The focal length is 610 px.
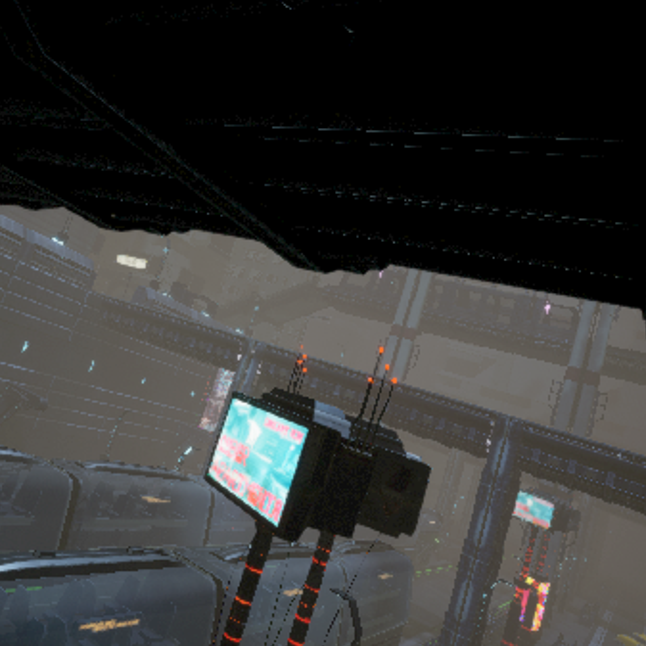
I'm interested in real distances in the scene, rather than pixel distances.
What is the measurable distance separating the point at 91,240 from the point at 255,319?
22459 mm

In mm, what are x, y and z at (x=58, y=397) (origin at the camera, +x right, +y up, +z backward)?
(-17756, -5040, -39316)

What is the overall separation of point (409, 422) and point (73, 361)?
22713 millimetres

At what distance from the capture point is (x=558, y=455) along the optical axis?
2852 centimetres

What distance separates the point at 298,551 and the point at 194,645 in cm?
606

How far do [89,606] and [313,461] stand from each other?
8979mm

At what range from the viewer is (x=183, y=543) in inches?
1054

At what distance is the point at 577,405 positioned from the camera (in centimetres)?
5097

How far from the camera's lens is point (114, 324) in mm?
40253

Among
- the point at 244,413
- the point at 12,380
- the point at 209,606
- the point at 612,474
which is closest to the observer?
the point at 244,413

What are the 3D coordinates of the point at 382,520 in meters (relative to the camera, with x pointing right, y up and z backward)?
(0.90, -3.37, -11.40)

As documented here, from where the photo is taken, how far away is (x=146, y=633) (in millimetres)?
14328

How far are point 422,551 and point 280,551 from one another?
3974 cm

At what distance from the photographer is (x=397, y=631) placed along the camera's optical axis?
2943 cm

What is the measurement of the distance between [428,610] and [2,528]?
120 feet

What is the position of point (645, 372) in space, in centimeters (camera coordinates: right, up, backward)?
(2308, -333, -5073)

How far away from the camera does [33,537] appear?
19.5 meters

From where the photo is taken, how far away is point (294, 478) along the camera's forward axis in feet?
27.4

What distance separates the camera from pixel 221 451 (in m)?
10.2

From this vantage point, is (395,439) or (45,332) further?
(45,332)

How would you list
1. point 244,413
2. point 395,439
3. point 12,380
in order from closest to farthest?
1. point 244,413
2. point 395,439
3. point 12,380

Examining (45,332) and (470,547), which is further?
(45,332)

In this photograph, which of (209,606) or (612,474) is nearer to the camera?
(209,606)
